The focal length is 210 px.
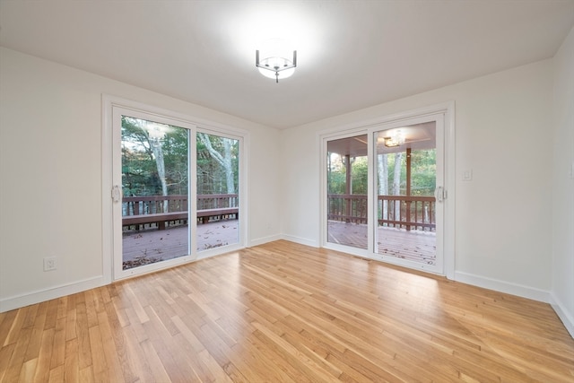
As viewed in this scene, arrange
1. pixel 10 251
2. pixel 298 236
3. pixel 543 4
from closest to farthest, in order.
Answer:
pixel 543 4 → pixel 10 251 → pixel 298 236

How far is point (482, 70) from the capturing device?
7.49 feet

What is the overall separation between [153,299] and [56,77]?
2501 millimetres

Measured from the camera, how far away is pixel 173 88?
2.73 m

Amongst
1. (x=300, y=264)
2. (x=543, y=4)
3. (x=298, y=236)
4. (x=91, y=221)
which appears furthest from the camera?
(x=298, y=236)

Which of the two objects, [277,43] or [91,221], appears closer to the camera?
[277,43]

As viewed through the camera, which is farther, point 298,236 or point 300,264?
point 298,236

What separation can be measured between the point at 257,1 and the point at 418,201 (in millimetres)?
3113

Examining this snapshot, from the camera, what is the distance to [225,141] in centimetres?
384

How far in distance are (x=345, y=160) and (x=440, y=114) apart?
1.53 m

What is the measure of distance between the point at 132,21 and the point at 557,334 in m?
4.07

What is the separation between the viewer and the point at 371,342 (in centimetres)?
156

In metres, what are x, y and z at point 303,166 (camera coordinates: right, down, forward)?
(0.34, -0.51, 4.32)

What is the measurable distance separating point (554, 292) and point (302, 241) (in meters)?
3.20

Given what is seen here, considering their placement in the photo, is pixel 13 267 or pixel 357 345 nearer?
pixel 357 345

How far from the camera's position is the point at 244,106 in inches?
131

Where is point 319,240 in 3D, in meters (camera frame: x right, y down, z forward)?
(0.63, 0.94, 4.05)

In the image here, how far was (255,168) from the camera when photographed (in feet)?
13.8

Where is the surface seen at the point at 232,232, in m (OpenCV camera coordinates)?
(-1.03, 0.79, 4.04)

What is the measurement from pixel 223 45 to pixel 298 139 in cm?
266

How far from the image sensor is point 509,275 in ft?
7.46

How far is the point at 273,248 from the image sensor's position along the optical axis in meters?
3.95

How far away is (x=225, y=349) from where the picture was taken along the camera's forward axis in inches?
58.9
